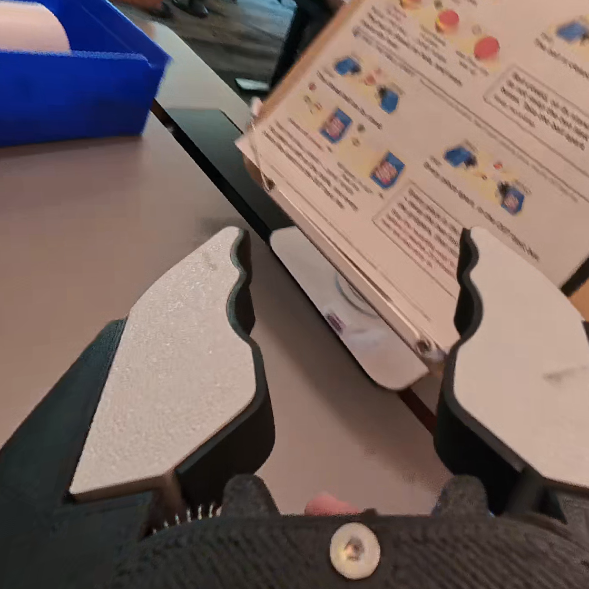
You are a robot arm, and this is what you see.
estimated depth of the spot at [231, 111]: 26 inches
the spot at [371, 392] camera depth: 16 inches
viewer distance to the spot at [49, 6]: 21 inches
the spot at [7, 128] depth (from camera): 17 inches
